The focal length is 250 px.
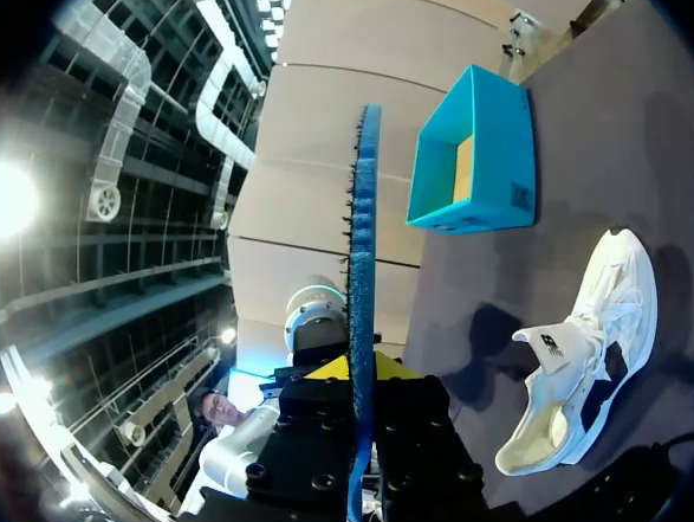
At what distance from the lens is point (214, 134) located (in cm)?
484.1

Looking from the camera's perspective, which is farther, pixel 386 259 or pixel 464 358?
pixel 386 259

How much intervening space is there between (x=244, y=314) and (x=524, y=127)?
2157 millimetres

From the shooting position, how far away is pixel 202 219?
20.419 ft

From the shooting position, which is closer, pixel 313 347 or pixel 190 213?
pixel 313 347

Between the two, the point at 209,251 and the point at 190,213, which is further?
the point at 209,251

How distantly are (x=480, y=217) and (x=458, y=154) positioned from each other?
39.1cm

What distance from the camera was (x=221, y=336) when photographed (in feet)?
23.413

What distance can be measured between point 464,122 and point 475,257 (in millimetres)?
359

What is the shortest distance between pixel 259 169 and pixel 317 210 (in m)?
0.574

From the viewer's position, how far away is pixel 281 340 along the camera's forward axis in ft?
6.615

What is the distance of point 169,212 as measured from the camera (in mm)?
4876

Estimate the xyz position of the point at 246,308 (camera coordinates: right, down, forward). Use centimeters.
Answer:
(-84.1, 39.0, 193.2)

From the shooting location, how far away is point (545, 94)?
0.270m

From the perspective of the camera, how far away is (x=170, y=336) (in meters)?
5.398

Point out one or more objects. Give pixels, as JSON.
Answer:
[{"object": "shoe", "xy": [585, 361]}, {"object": "insole", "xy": [363, 268]}]

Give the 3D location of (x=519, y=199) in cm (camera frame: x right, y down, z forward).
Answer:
(28.1, -10.2, 32.7)

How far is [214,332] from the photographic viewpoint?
7.102m
